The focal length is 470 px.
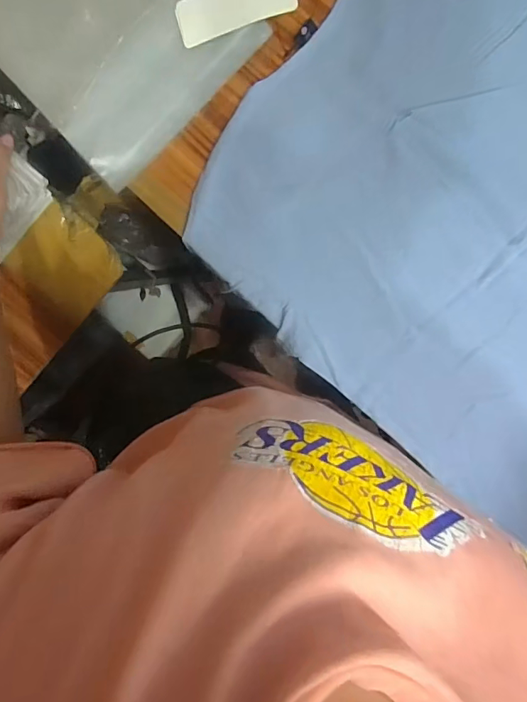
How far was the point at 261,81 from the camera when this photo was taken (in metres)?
0.457

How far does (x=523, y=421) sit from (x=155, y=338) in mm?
1026

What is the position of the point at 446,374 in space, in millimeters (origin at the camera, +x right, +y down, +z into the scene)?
(180, 20, 502)

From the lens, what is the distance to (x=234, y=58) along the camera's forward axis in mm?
457

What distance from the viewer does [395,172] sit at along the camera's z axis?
18.42 inches

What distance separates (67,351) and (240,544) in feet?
3.934

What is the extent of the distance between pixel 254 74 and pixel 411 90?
0.508 ft

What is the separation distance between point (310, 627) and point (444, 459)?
0.388 m

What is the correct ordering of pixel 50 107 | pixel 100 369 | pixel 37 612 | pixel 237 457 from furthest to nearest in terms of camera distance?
pixel 100 369 → pixel 50 107 → pixel 237 457 → pixel 37 612

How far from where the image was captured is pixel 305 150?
462 mm

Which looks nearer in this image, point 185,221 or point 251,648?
point 251,648

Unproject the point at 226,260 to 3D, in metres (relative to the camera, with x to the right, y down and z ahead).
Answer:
(-0.041, -0.097, 0.491)

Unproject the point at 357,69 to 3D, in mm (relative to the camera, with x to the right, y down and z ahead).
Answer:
(91, -277, 450)

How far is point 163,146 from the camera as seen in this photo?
476 mm

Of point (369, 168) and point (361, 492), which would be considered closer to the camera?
point (361, 492)

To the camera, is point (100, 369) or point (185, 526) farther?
point (100, 369)

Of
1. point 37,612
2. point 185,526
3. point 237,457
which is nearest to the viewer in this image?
point 37,612

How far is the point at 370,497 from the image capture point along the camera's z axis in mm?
224

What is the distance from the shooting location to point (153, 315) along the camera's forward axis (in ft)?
4.376

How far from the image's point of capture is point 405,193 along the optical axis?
1.544 feet

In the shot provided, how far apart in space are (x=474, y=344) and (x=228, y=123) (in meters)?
0.334

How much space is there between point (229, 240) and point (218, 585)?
1.243 ft

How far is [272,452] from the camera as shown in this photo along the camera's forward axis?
21.9cm
